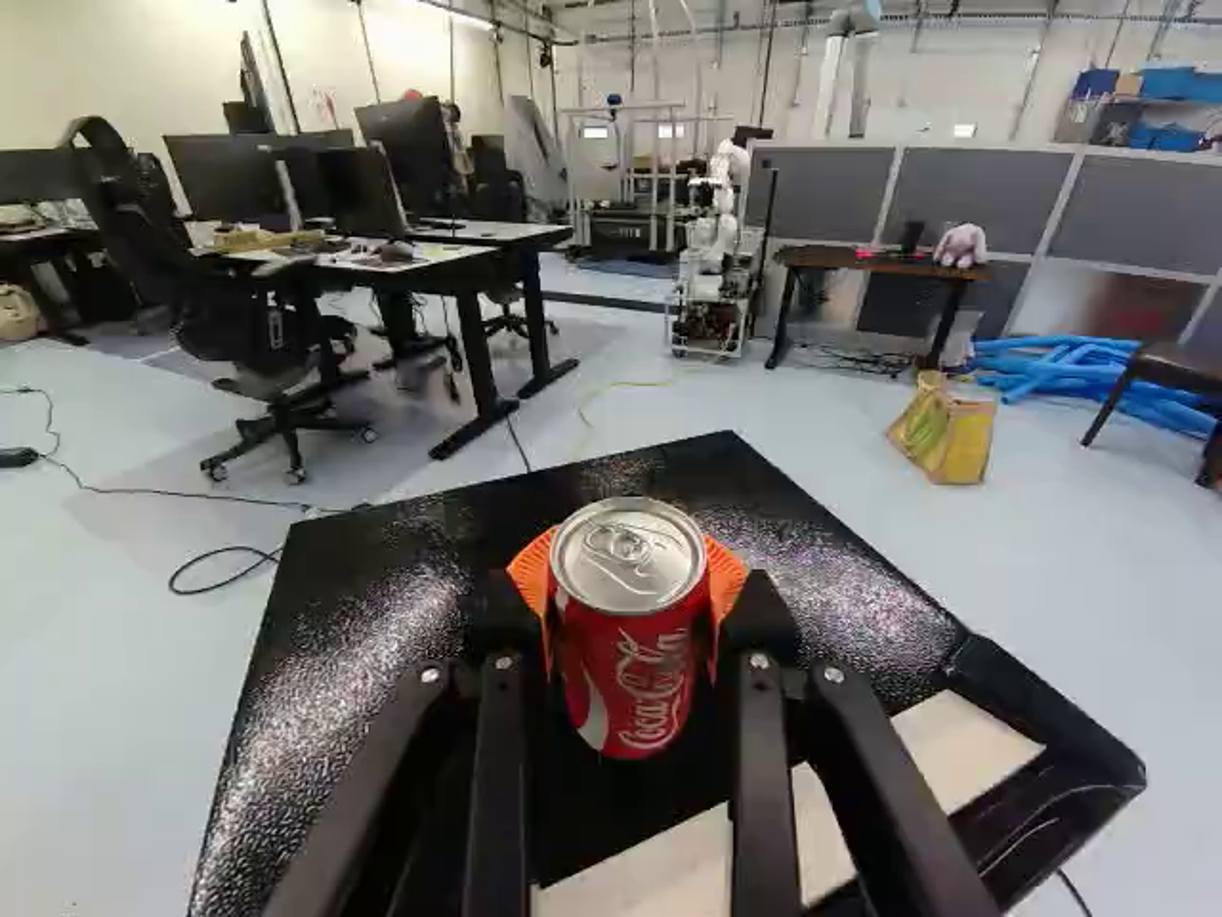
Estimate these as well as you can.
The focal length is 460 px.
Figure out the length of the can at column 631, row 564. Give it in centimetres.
About 11.2 centimetres.
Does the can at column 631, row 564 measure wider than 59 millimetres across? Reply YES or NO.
NO.
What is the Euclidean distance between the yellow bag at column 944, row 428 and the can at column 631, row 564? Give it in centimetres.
Looks like 213.7 centimetres.
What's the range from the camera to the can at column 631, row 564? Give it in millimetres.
Depth: 158 millimetres.
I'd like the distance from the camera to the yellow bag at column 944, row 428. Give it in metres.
1.851 metres, roughly.
